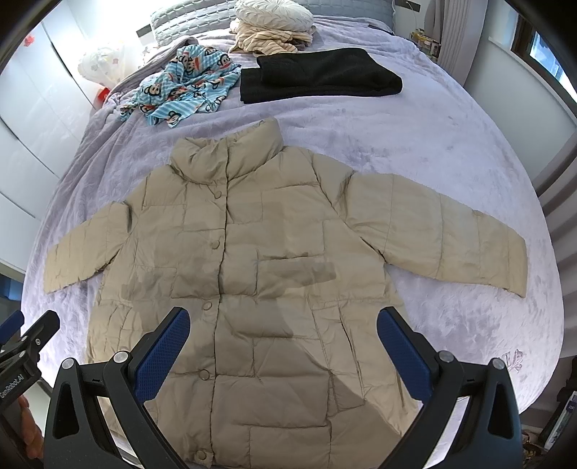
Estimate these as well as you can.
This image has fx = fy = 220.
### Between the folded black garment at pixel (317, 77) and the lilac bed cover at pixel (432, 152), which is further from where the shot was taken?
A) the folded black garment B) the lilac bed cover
A

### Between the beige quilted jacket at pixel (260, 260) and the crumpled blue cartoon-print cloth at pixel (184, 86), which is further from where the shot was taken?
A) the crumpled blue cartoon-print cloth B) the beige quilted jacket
A

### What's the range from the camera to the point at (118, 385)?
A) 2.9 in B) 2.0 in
B

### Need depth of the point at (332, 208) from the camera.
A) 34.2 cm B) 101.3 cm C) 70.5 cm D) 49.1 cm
A

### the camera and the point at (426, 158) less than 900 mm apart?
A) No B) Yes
B

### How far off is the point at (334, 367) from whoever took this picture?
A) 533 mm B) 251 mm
B

